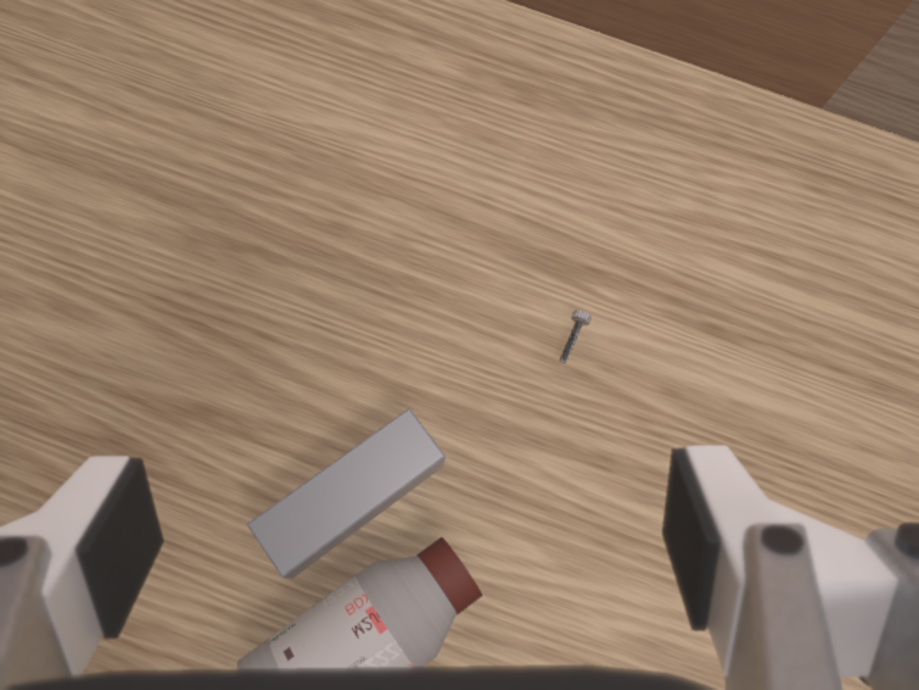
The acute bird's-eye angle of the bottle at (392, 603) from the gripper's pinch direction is 35°.
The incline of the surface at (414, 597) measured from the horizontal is 29°.
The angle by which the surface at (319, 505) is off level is 0°.
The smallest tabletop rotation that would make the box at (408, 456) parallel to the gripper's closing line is 36°.
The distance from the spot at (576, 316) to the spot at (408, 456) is 112 mm.
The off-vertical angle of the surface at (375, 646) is 79°.
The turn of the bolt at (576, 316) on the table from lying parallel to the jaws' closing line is 65°.
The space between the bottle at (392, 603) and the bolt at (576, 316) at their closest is 103 mm.
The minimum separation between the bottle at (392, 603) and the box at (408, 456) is 16 mm.
